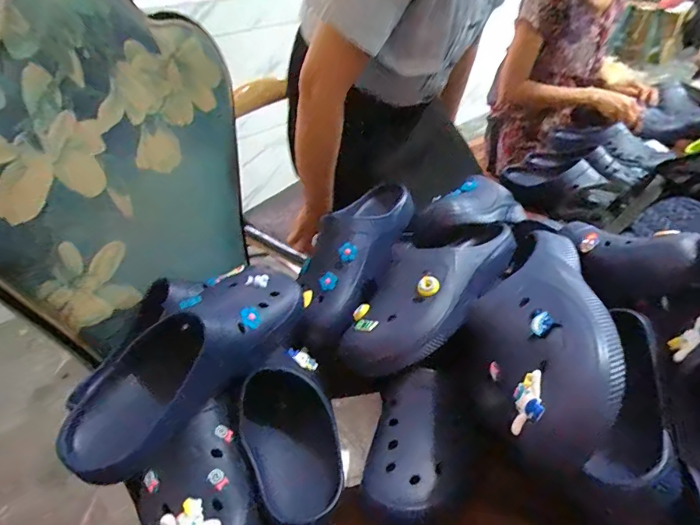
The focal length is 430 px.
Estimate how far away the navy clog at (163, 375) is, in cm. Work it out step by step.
Opposite edges: (66, 468), (284, 274)
Real span ~ 32.2 cm
Span in pixels = sqrt((284 - 66)**2 + (468 - 274)**2) = 292 px
Depth = focal length * real span / span in pixels = 430 * 32.2 / 292 = 47.4 cm
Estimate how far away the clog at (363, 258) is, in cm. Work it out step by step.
Opposite edges: (396, 184), (312, 354)
Real span ~ 28.2 cm
Span in pixels = sqrt((396 - 312)**2 + (354 - 184)**2) = 190 px
Depth = focal length * real span / span in pixels = 430 * 28.2 / 190 = 63.8 cm
